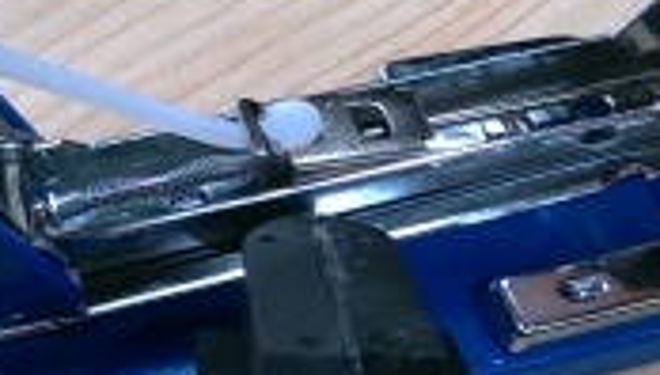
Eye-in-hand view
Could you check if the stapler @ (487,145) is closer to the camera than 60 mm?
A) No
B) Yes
A
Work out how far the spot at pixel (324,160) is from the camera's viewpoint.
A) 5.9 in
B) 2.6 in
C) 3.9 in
C
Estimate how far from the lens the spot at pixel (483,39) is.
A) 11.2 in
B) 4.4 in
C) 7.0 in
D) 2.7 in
C
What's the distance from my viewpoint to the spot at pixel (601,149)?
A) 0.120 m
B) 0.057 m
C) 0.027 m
A
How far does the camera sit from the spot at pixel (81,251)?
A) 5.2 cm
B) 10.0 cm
B
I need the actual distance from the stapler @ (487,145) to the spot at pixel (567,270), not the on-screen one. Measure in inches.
0.9 in.
